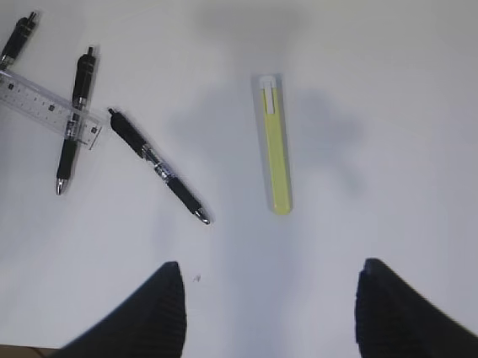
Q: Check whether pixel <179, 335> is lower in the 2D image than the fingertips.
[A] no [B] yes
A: B
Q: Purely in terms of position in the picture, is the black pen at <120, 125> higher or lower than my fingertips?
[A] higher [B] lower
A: A
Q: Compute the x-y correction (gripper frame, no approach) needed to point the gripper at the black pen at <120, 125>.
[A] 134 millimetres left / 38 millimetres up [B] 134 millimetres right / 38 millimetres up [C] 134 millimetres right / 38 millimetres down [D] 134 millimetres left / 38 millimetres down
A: D
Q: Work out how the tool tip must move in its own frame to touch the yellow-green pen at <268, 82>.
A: 7 millimetres right / 2 millimetres up / 283 millimetres forward
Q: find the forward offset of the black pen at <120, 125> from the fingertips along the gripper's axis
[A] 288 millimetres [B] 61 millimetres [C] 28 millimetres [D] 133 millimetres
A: A
